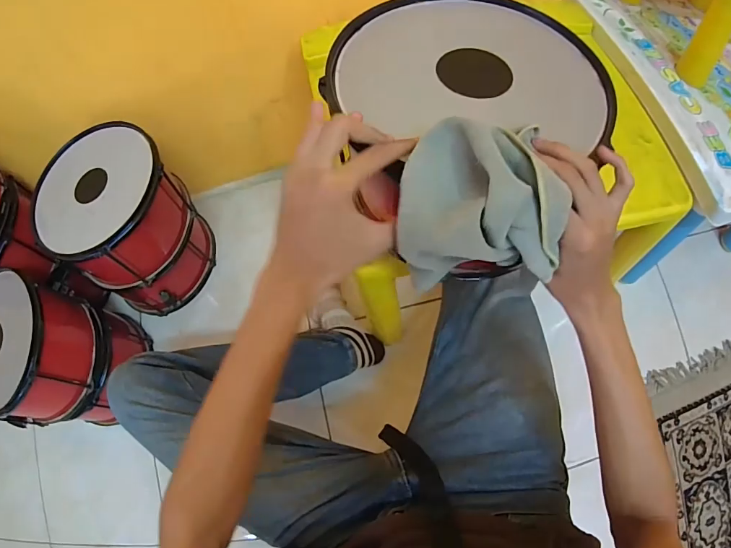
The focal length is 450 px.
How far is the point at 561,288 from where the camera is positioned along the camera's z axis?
0.328 meters

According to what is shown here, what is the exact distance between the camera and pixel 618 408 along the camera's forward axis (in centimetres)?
32.4

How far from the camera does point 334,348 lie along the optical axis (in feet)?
2.454

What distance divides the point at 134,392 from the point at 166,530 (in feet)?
0.897

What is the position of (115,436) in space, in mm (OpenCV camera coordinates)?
(-554, 352, 826)

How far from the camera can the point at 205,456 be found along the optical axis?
0.308 metres

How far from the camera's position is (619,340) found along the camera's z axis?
0.328 metres

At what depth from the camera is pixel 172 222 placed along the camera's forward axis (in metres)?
0.767

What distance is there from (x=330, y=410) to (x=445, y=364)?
33.8 centimetres

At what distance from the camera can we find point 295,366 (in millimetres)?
708

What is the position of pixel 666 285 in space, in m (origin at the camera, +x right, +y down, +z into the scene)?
(0.674, 0.010, 0.832)

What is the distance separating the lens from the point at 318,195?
0.301 m

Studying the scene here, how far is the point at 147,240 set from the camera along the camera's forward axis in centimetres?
72.4

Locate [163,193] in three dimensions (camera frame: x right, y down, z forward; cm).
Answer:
(-36.3, -15.2, 74.2)

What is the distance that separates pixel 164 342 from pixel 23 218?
41.8cm
